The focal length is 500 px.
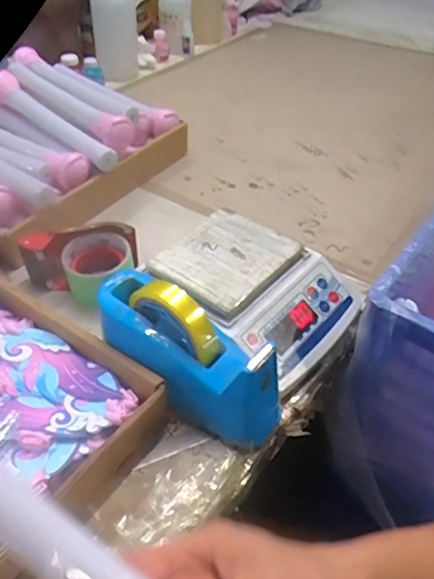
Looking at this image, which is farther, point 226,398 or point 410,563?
point 226,398

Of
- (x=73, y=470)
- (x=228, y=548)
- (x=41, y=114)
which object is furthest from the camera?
(x=41, y=114)

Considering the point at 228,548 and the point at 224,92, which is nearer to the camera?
the point at 228,548

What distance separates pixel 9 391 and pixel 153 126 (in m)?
0.549

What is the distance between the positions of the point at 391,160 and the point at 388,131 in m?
0.133

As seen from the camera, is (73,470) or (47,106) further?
(47,106)

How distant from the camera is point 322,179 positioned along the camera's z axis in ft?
2.763

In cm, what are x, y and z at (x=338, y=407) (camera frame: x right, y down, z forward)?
(14.7, 14.3, 61.7)

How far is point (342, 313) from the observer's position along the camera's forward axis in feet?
1.946

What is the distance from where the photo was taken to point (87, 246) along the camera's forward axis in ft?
2.118

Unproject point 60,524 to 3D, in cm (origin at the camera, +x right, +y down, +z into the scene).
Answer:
(-7.8, 11.7, 24.6)

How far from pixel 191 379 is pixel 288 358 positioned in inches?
4.68

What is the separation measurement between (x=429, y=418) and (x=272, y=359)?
0.227 meters

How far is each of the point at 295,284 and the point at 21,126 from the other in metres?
0.575

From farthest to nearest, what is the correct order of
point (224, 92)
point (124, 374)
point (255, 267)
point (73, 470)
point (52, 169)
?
point (224, 92), point (52, 169), point (255, 267), point (124, 374), point (73, 470)

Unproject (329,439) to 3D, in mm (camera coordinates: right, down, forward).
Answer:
(142, 189, 638)

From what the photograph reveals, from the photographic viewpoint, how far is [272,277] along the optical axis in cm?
55.6

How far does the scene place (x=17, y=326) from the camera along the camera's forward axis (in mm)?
544

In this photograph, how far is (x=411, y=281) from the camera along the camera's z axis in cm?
54.3

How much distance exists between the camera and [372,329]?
518mm

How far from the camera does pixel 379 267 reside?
26.93 inches

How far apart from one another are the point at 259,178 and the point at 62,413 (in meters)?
0.535

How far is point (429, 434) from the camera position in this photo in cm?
56.7
